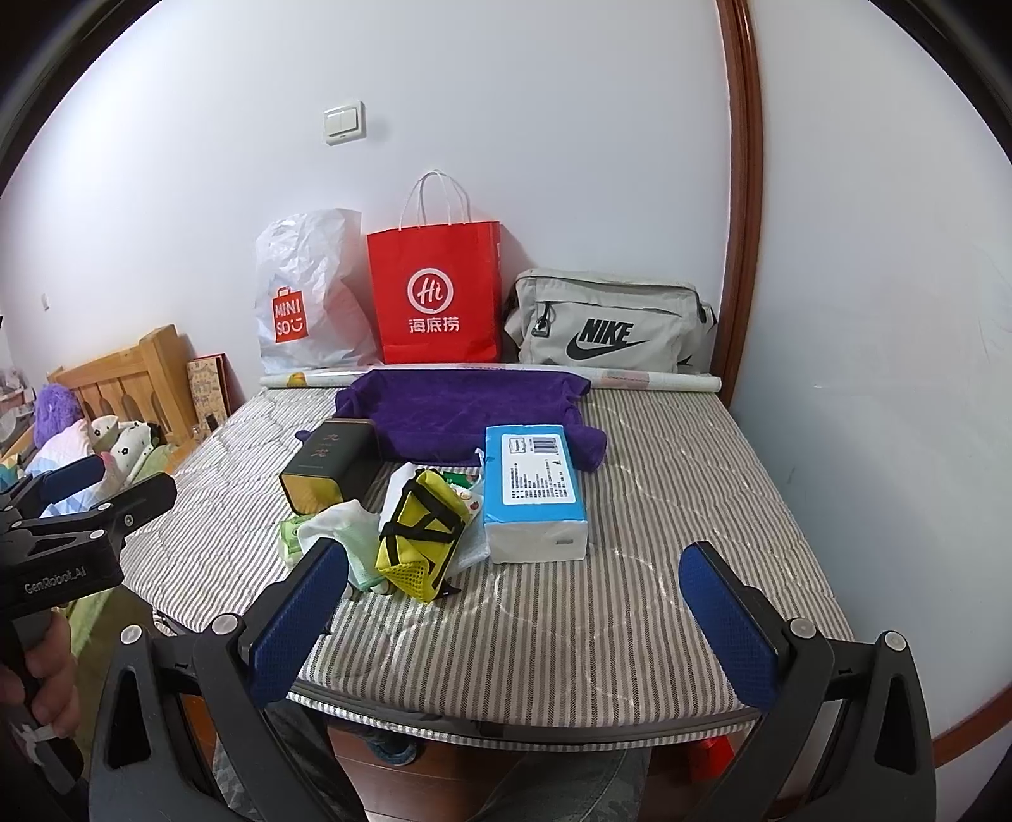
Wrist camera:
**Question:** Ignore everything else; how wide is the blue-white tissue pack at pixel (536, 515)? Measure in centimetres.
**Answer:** Roughly 8.5 cm.

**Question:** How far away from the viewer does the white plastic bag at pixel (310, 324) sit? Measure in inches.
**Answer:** 24.6 in.

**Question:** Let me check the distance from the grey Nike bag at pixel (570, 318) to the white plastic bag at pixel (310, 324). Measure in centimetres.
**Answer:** It comes to 47.0 cm.

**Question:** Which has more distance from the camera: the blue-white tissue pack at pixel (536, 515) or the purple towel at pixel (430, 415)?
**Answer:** The purple towel, by depth.

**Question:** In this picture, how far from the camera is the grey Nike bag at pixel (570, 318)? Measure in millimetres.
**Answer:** Its depth is about 647 mm.

